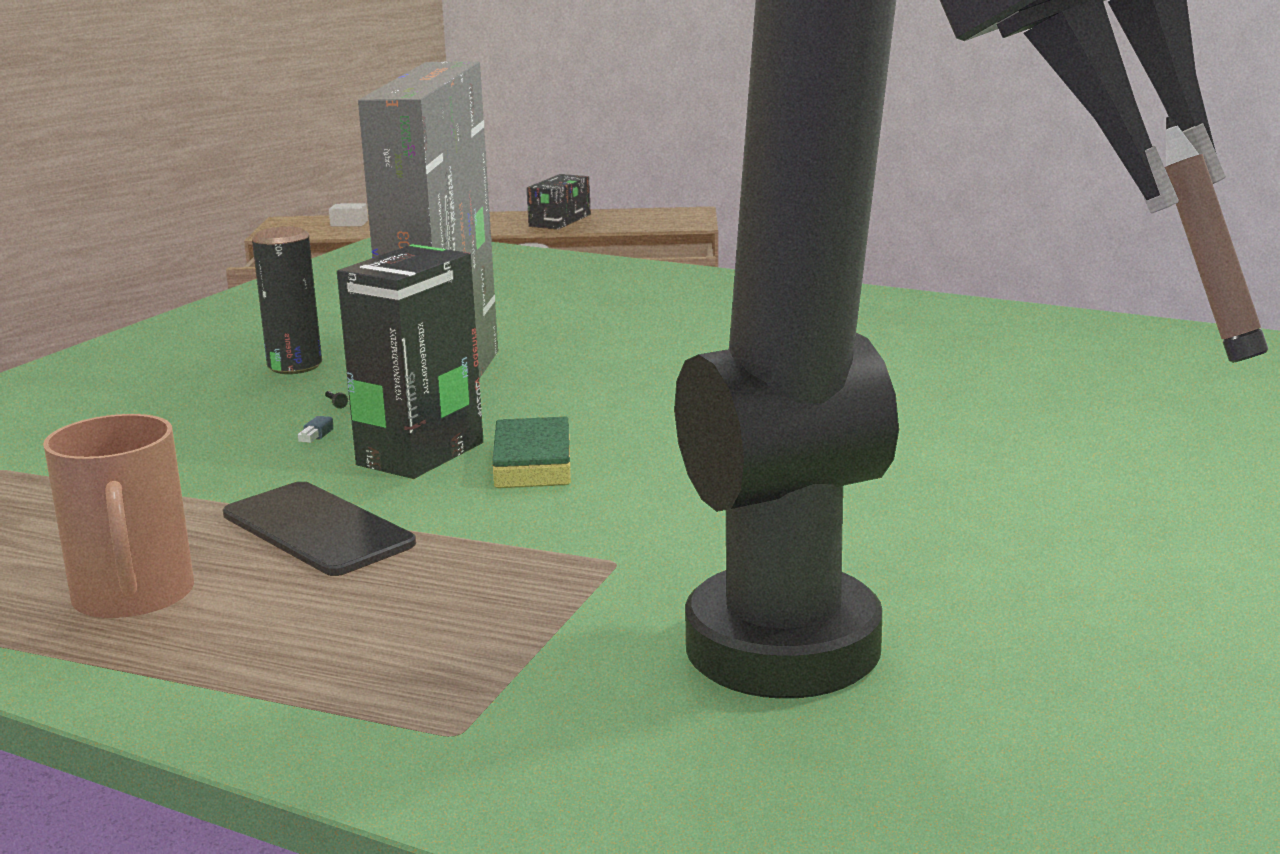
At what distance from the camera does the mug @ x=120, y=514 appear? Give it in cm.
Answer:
99.4 cm
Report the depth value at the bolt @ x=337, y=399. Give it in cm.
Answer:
141.4 cm
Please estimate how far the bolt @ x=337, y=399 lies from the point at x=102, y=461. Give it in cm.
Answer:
41.4 cm
